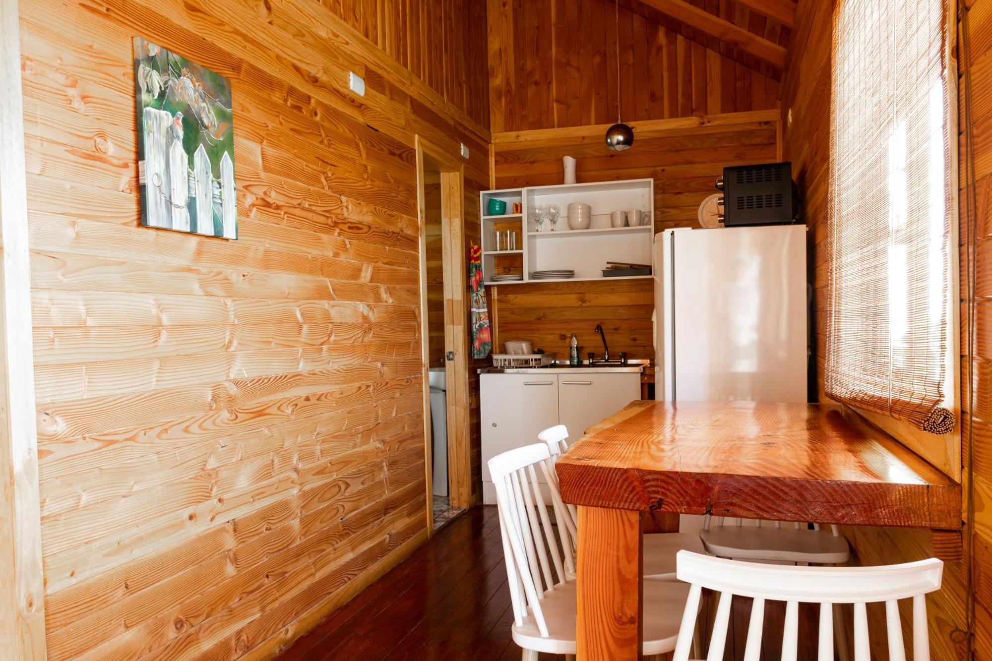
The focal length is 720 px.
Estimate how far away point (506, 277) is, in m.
5.082
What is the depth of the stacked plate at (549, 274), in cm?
500.4
